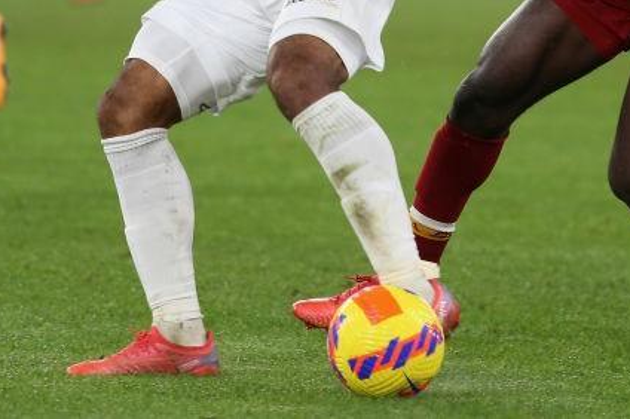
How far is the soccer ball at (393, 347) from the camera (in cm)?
1082.0
